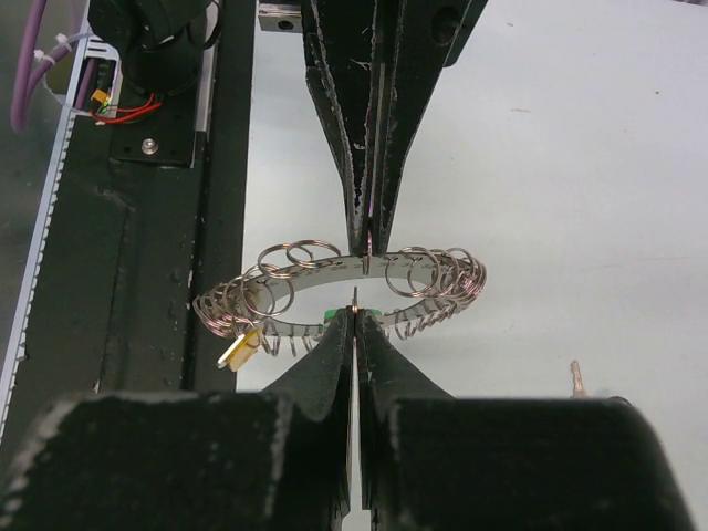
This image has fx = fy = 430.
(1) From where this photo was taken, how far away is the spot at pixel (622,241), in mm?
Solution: Estimated at 479 mm.
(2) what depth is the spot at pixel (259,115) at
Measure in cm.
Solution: Somewhere near 44.2 cm.
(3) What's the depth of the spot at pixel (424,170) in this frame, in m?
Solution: Somewhere near 0.459 m.
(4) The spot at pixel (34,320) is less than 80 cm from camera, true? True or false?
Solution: true
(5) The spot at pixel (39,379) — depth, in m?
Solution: It's roughly 0.323 m from the lens.
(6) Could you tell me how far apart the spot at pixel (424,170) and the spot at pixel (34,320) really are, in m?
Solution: Close to 0.375 m.
